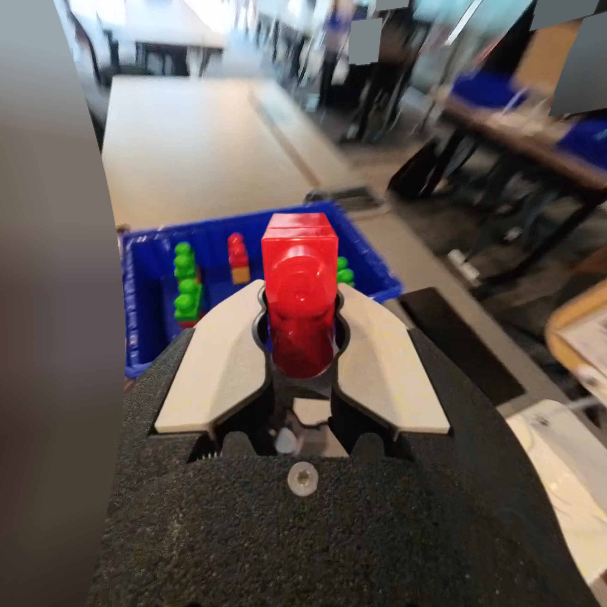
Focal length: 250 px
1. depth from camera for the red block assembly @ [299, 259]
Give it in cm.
9.1
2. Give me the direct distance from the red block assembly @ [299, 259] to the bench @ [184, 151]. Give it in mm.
970
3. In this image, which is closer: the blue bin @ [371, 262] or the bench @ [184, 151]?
blue bin
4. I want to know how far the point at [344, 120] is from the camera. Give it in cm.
338.7
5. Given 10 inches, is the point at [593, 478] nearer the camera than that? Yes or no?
No
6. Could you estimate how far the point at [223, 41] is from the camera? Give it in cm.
195.1
